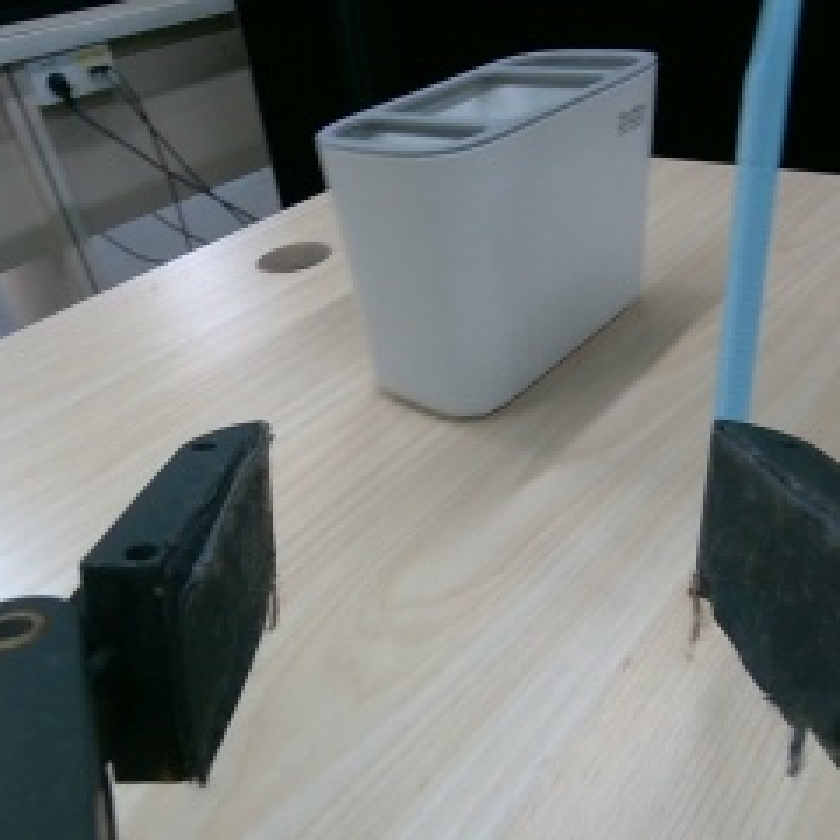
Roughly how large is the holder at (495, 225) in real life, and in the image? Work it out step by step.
Actual size ≈ 13.7 cm
Edges: (477, 69), (554, 364)
Size in the image = sqrt((554 - 477)^2 + (364 - 69)^2) = 305 px
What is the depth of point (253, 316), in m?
0.423
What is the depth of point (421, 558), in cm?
25.4
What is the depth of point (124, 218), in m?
1.571
